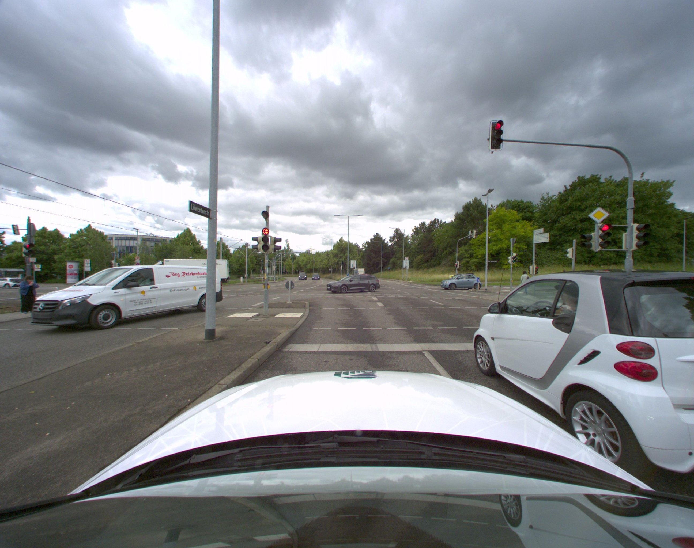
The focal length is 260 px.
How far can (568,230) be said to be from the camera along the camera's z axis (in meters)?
45.7

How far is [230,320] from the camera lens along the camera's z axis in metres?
8.15

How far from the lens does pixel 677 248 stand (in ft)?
133

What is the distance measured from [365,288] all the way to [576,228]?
45.4 meters

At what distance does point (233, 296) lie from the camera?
18162 mm

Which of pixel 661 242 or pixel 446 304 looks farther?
pixel 661 242

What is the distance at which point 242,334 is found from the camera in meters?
5.93

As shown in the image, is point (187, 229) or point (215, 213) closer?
point (215, 213)

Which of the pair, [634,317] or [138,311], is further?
[138,311]

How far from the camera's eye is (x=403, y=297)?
53.4 ft

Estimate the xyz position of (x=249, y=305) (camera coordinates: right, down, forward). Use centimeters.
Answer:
(-503, 158, 1277)

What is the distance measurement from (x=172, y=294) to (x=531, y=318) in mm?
10615

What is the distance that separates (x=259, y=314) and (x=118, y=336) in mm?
3928

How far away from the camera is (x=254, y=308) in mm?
11180

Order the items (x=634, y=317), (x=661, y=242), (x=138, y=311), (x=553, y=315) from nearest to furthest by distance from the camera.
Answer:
(x=634, y=317) → (x=553, y=315) → (x=138, y=311) → (x=661, y=242)

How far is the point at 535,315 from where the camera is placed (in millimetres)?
2810

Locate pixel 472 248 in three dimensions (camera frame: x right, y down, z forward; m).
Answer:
(23.40, -4.67, 50.35)

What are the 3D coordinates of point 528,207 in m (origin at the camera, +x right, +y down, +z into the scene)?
(39.61, -14.31, 58.29)

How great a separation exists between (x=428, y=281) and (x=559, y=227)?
2691 cm

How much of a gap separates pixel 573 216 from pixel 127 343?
60.0 m

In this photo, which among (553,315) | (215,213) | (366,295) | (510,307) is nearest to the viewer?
(553,315)

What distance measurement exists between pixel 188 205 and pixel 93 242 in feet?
195

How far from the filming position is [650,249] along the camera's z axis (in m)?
41.4
